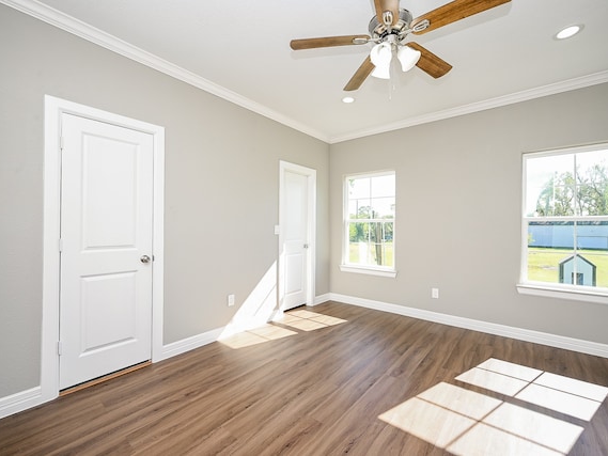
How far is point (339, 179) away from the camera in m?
4.69

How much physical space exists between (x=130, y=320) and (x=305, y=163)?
2985mm

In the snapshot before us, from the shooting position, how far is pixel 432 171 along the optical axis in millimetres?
3692

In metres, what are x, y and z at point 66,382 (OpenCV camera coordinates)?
(-1.78, 1.17, 2.15)

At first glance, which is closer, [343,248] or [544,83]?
[544,83]

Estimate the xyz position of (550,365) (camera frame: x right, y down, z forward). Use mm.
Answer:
(2288, 1275, 2458)

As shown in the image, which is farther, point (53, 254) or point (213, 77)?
point (213, 77)

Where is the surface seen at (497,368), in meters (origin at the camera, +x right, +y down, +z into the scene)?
(1.75, 1.28, 2.42)

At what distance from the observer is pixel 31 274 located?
2006mm

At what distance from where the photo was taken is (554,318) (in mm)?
2838

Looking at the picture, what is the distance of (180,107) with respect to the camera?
2.80 m

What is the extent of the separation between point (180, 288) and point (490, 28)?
350 centimetres

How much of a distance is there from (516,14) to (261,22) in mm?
1854

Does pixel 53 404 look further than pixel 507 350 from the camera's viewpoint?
No

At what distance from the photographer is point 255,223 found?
3535 mm

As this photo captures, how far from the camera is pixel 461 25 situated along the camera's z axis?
2.04 metres

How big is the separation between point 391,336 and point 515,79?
3.05 meters

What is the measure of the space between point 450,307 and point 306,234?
230 centimetres

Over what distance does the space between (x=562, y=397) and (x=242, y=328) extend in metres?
3.02

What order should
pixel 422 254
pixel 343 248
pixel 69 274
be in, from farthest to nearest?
pixel 343 248 > pixel 422 254 > pixel 69 274

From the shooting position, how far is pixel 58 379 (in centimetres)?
211

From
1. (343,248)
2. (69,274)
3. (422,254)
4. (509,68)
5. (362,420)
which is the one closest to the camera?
(362,420)

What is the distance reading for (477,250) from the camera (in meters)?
3.33
